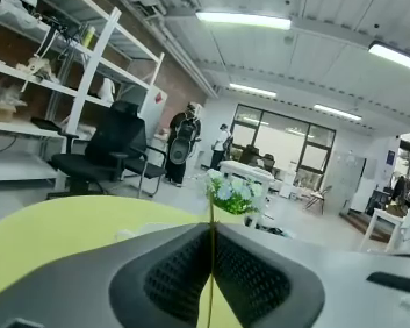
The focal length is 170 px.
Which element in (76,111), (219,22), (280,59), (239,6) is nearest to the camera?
(76,111)

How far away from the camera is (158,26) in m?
2.523

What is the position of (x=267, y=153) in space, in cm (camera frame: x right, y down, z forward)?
(196.0, -28.3, 531.8)

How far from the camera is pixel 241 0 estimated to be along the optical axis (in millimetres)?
1842

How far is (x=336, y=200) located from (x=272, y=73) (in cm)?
443.8

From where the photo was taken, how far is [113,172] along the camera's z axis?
59.28 inches

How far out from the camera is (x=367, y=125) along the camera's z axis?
4406mm

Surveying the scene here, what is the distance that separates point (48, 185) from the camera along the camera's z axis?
166.5 cm

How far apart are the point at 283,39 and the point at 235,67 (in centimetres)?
190.6

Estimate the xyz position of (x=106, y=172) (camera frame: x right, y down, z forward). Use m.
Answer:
(-0.876, 0.095, 1.467)

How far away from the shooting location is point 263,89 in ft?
14.650

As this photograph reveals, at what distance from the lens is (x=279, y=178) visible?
17.929ft

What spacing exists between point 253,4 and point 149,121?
2439mm

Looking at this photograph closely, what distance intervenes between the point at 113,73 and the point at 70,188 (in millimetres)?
1589

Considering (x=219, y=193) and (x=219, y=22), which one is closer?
(x=219, y=193)

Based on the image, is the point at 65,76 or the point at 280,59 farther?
the point at 280,59

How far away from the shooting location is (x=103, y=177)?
142.8 cm
